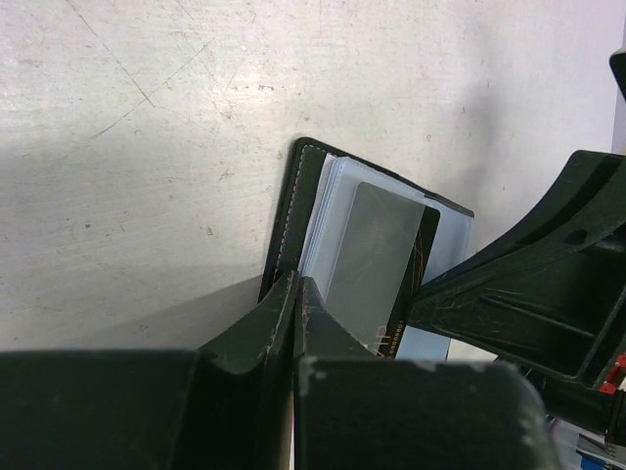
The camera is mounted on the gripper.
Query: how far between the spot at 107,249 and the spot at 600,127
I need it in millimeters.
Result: about 571 mm
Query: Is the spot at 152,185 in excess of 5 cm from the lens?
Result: yes
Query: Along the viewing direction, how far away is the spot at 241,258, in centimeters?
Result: about 13.9 cm
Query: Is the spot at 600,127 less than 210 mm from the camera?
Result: no
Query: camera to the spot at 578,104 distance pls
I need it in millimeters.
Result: about 398 mm
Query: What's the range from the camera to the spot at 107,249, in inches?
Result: about 4.3 in
